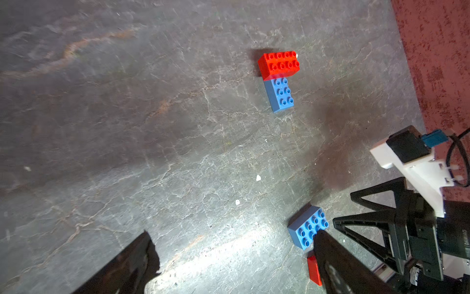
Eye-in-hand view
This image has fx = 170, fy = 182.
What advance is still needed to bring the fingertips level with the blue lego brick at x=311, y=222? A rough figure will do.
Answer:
12 centimetres.
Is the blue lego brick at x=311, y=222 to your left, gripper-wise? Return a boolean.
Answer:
False
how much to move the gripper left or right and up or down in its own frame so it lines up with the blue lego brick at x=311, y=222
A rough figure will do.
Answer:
Right 12 centimetres, then down 13 centimetres.
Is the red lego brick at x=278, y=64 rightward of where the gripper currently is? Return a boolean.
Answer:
True
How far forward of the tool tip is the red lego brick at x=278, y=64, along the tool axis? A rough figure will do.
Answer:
22 centimetres.
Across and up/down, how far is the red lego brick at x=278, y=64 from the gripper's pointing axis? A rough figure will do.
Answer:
Right 7 centimetres, then up 8 centimetres.
